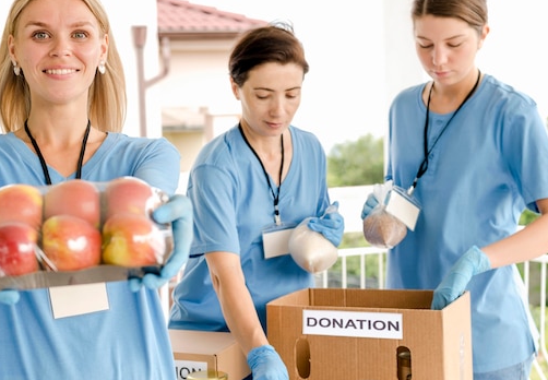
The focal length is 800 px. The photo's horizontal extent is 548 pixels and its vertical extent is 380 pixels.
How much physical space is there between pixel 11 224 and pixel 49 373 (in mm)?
311

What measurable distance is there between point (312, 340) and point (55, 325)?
60 cm

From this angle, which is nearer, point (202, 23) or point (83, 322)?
point (83, 322)

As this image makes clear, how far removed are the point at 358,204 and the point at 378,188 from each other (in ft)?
6.37

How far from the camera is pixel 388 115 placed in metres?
2.24

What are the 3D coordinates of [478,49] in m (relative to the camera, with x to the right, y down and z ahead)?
(0.49, -0.34, 1.93)

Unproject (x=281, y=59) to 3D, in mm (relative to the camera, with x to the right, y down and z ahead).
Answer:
(15, -282, 1727)

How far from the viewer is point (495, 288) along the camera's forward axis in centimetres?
188

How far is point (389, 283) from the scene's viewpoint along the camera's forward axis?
209 cm

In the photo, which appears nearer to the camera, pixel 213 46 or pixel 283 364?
pixel 283 364

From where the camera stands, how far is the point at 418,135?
201cm

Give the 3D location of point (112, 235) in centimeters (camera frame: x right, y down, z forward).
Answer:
(-19, 5, 95)

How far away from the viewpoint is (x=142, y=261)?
37.6 inches

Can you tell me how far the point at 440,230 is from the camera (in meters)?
1.91

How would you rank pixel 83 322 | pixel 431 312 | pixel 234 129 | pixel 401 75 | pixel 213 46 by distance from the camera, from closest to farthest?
1. pixel 83 322
2. pixel 431 312
3. pixel 234 129
4. pixel 401 75
5. pixel 213 46

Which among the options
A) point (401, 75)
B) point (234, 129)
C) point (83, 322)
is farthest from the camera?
point (401, 75)

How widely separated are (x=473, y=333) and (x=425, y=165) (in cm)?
42

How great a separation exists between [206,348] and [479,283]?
0.69 meters

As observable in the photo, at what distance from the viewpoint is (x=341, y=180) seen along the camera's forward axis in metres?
17.7

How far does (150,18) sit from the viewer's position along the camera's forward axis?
5.36 metres

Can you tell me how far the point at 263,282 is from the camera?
1.78m

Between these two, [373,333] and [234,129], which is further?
[234,129]

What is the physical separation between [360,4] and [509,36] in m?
3.16
